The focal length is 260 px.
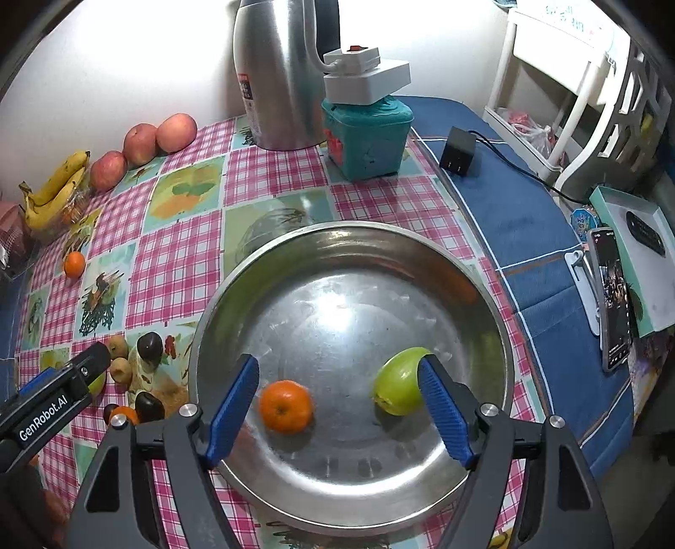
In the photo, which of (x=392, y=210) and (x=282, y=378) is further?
(x=392, y=210)

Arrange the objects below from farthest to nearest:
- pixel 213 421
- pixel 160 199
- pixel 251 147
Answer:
pixel 251 147, pixel 160 199, pixel 213 421

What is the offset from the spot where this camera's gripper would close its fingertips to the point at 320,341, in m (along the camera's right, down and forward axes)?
(-0.013, 0.004, 0.072)

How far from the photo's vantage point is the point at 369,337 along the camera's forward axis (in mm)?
201

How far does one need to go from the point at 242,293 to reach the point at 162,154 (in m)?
0.372

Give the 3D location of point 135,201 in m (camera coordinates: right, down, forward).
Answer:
(-0.298, -0.132, 0.282)

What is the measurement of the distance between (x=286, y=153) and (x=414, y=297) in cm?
25.0

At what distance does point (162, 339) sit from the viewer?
200 mm

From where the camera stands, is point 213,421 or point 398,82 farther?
point 398,82

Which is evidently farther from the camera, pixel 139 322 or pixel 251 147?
pixel 251 147

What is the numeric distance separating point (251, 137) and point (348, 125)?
20.9 cm

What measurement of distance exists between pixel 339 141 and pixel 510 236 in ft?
0.704

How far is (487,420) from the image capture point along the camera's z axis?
63 mm

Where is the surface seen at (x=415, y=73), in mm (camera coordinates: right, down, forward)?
(153, -419, 353)

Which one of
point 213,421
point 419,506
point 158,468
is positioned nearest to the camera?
point 213,421

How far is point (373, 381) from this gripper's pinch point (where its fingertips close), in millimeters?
71

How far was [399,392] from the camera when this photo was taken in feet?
0.492

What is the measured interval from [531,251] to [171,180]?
481mm

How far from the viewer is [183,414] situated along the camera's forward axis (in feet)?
0.212

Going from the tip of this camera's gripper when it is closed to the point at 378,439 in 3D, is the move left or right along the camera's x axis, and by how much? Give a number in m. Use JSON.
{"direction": "right", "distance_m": 0.030}

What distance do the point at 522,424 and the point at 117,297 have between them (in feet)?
1.162

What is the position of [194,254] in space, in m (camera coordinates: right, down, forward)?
(-0.147, -0.037, 0.238)

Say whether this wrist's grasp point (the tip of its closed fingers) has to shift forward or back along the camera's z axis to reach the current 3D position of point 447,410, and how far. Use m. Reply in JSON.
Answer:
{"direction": "back", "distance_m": 0.054}

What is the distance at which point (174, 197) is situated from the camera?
27.8 cm

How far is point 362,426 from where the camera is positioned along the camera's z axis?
17.1 centimetres

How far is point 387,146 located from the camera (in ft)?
0.770

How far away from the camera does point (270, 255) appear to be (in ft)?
0.654
